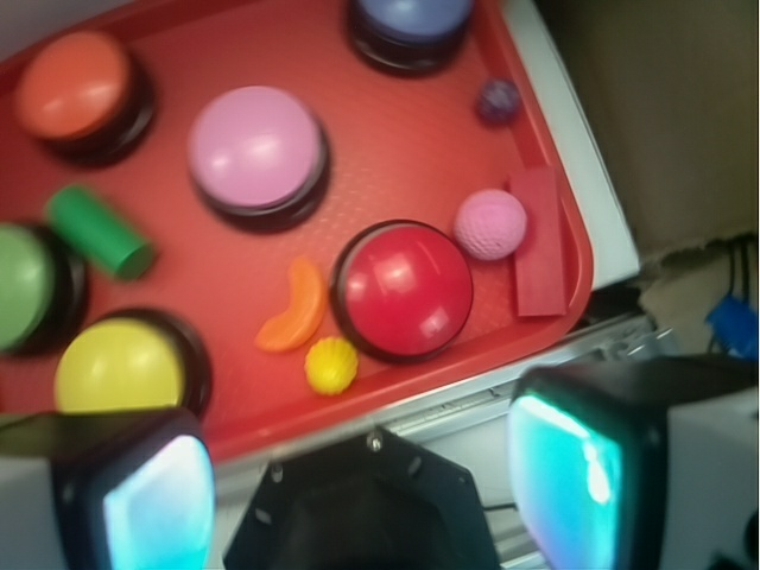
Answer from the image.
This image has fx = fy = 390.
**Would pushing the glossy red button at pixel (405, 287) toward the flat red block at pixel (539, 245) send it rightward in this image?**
yes

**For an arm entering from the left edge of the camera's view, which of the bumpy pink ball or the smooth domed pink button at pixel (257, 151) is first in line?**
the smooth domed pink button

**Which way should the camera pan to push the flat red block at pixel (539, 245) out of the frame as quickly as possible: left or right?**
left

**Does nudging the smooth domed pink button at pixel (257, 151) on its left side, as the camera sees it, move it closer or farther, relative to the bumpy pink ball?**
closer

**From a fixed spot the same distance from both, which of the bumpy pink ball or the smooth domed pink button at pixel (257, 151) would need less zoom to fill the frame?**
the smooth domed pink button

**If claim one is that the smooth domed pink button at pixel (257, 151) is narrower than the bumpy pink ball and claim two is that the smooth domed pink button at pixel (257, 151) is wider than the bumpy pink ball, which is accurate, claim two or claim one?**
claim two

